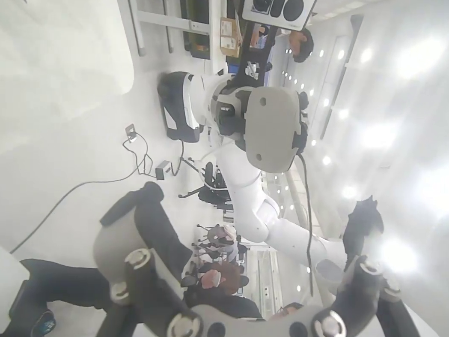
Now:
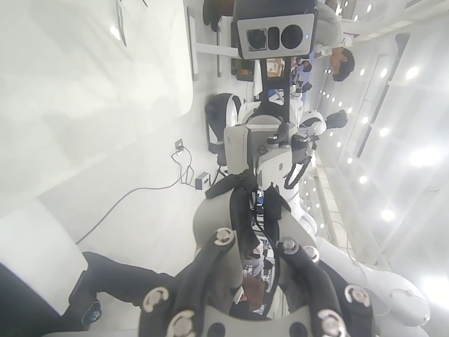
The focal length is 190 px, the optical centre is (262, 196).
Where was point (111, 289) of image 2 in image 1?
[65, 295]
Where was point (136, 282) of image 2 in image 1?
[95, 284]
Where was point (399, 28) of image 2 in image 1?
[354, 9]
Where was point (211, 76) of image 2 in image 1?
[161, 52]
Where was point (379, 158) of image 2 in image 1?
[340, 139]
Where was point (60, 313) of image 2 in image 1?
[1, 330]
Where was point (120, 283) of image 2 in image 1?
[76, 287]
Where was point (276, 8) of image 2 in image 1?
moved
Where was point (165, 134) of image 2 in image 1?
[113, 119]
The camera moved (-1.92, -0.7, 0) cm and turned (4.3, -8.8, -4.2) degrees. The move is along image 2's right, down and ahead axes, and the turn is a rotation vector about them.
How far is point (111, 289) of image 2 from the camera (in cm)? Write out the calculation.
In image 1: (65, 295)
Lens distortion: small
Without the rotation = (65, 295) rotated by (-4.3, 8.8, 4.2) degrees = (106, 286)
Parallax in x = 106 - 111 = -5 px, too small to triangulate
Depth by eye: about 72.5 cm
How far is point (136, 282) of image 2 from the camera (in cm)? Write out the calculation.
In image 1: (95, 284)
Lens distortion: small
Without the rotation = (95, 284) rotated by (-4.3, 8.8, 4.2) degrees = (131, 280)
Parallax in x = 131 - 136 = -5 px, too small to triangulate
Depth by eye: about 74.5 cm
